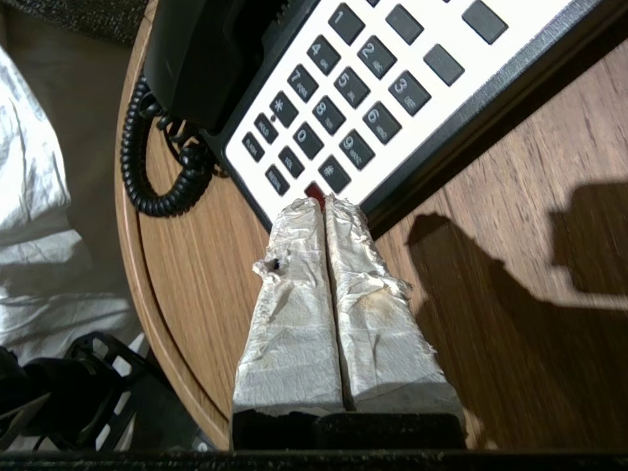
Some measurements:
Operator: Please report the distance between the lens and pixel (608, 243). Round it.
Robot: 17 centimetres
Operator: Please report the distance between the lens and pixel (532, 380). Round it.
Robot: 19 centimetres
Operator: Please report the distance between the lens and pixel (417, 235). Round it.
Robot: 21 centimetres
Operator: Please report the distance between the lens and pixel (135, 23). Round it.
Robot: 43 centimetres
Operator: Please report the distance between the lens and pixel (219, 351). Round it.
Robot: 28 centimetres
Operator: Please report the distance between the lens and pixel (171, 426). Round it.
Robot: 47 centimetres
